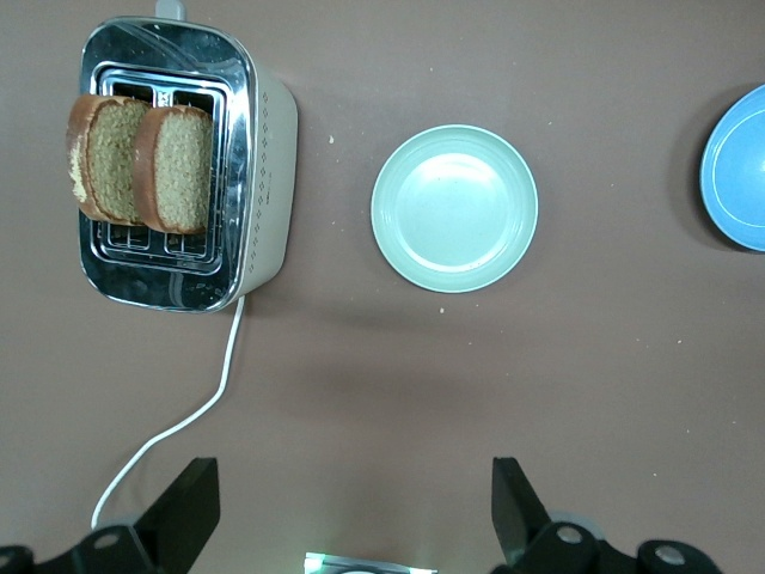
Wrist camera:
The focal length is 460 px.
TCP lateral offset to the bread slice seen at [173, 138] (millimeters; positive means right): -161
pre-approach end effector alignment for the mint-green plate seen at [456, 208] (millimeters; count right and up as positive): [95, 129]
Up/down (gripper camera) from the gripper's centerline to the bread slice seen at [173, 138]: up
